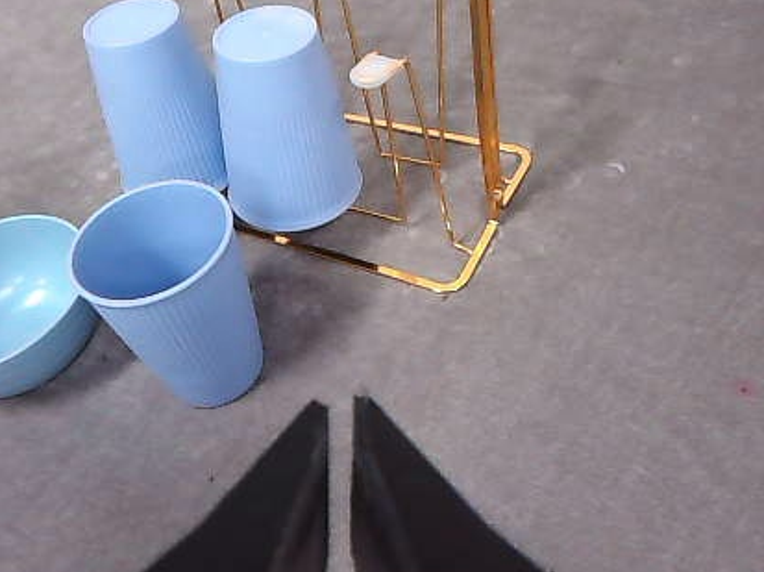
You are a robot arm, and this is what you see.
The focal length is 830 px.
Query: If the centre marker had to be moved to sit on the upright cup, should the marker go right or left?
Result: left
Query: Panning which way, left or right, would bring the upright cup through the centre of the view before it exits?
Result: left
